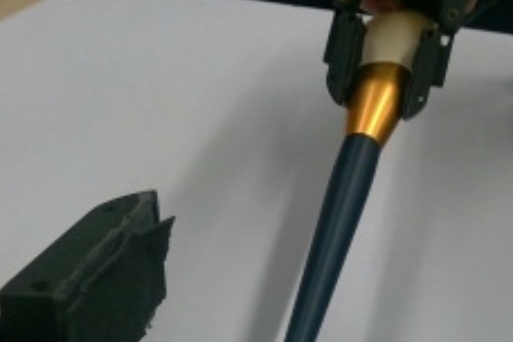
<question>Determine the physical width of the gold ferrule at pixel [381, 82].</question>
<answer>1.9 cm</answer>
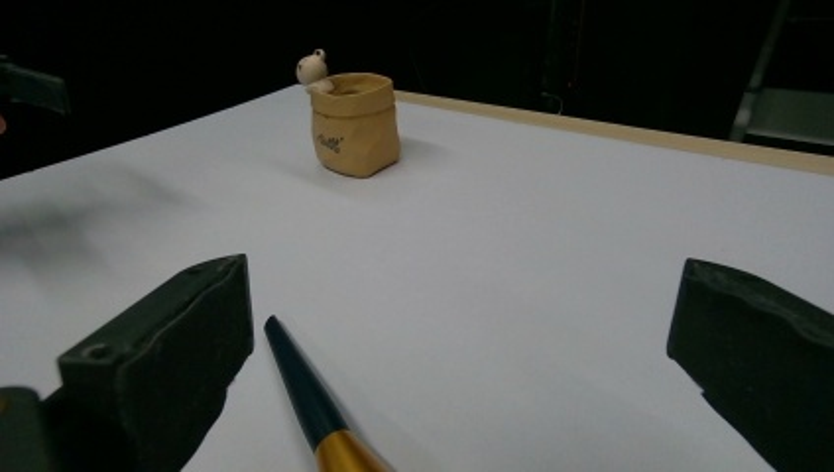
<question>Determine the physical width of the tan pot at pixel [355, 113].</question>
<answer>7.3 cm</answer>
